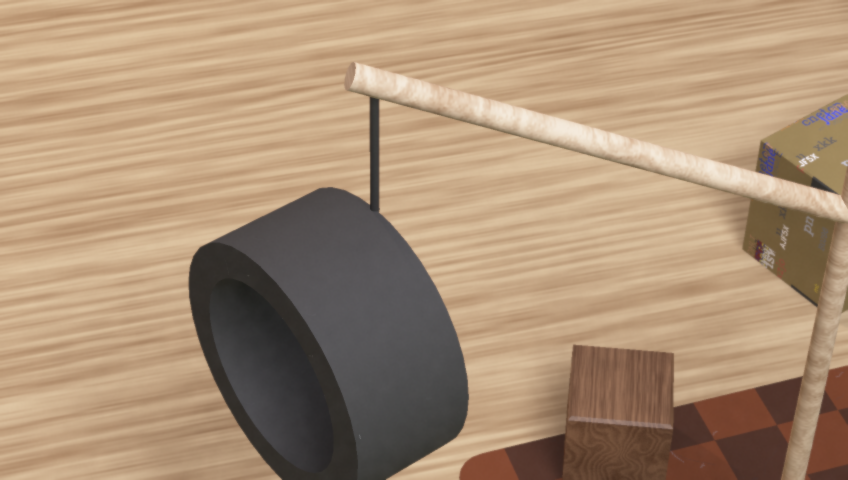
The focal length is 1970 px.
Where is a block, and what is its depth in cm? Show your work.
Position in the image: (618, 414)
Edge pixels: (567, 412), (672, 419)
Size in pixels = √((672 − 567)² + (419 − 412)²) = 105 px
Actual size ≈ 4.8 cm
Distance from the camera = focal length × actual size / size in pixels = 1970 × 4.8 / 105 = 90.1 cm
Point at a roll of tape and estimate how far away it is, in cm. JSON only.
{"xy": [345, 332], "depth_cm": 64.9}
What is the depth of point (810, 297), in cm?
103.0
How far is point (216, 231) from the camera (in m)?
1.067
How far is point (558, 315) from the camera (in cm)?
102.3
